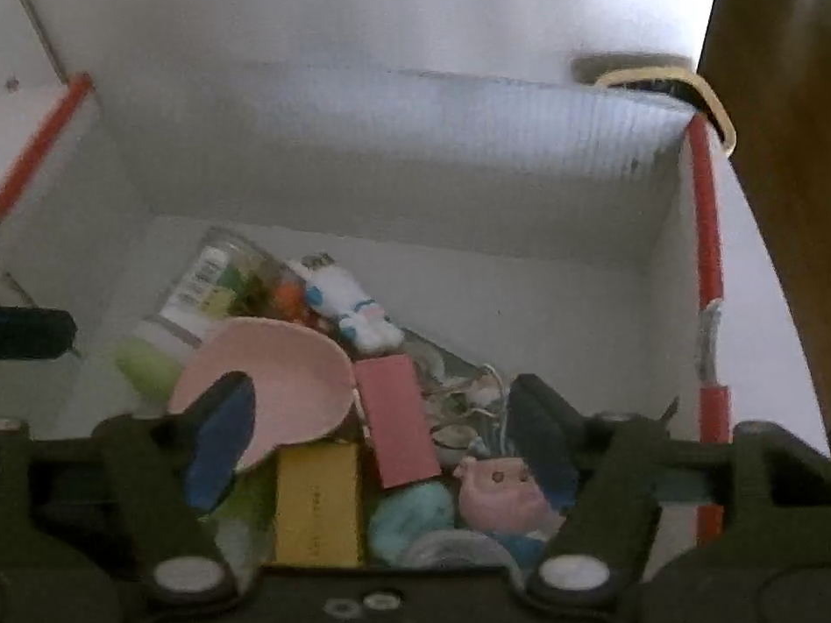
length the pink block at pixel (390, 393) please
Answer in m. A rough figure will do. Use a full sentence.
The overall length of the pink block at pixel (390, 393) works out to 0.05 meters.
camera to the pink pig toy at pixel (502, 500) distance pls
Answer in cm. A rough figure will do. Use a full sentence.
Measured from the camera, the pink pig toy at pixel (502, 500) is 20 centimeters away.
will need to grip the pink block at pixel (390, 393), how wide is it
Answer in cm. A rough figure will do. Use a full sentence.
To fit around the pink block at pixel (390, 393), the fingers should spread 2 centimeters.
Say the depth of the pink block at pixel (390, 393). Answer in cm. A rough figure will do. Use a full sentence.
Seen from the camera, the pink block at pixel (390, 393) lies at a depth of 23 centimeters.
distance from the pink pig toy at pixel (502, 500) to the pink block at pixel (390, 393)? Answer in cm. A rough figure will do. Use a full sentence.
The distance separating the pink pig toy at pixel (502, 500) and the pink block at pixel (390, 393) is roughly 6 centimeters.
